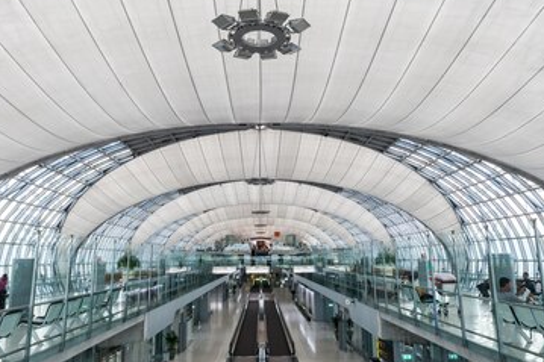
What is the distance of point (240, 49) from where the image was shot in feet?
48.7

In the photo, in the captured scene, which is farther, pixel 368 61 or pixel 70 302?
pixel 368 61

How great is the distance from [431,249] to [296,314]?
47.6m

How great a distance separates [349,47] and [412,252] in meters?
11.2

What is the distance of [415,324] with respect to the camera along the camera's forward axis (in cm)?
1472

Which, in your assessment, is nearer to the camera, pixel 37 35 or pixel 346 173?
pixel 37 35

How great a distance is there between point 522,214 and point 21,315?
44858 millimetres

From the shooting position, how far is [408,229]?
228 feet

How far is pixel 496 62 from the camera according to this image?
2311 cm

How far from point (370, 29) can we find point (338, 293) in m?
16.0

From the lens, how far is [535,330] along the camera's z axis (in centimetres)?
787

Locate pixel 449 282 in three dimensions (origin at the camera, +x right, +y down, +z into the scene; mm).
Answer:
(4605, 2635, 13403)

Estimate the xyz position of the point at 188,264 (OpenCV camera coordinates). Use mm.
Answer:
(-5451, 5418, 33267)

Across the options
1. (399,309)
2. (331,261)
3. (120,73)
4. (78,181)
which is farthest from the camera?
(78,181)

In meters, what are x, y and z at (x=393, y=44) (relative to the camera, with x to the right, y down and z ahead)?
(5.42, -6.12, 22.83)

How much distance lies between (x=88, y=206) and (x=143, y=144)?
12951 mm

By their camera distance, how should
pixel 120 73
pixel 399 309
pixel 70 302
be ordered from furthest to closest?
pixel 120 73 → pixel 399 309 → pixel 70 302

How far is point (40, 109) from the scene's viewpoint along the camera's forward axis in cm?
2699

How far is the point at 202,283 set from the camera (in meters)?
40.6

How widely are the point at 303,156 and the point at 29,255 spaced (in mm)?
37189

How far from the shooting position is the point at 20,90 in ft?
80.6

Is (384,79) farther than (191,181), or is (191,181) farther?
(191,181)

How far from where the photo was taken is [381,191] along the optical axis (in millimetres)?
53039
